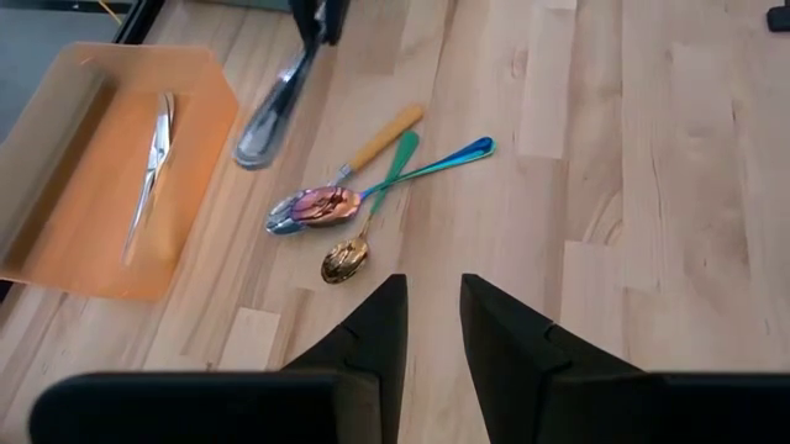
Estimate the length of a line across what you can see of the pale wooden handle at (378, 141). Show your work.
True span ≈ 9.8 cm
Edges: (349, 166), (422, 106)
Span in pixels = √((422 - 349)² + (166 - 106)²) = 94 px
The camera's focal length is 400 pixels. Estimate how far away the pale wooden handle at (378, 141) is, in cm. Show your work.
Depth = focal length × true span / span in pixels = 400 × 9.8 / 94 = 41.7 cm
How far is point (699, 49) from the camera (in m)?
0.396
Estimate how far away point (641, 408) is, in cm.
3.9
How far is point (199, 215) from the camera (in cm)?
40.1
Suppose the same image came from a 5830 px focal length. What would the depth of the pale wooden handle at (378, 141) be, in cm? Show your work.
Depth = focal length × true span / span in pixels = 5830 × 9.8 / 94 = 607.8 cm
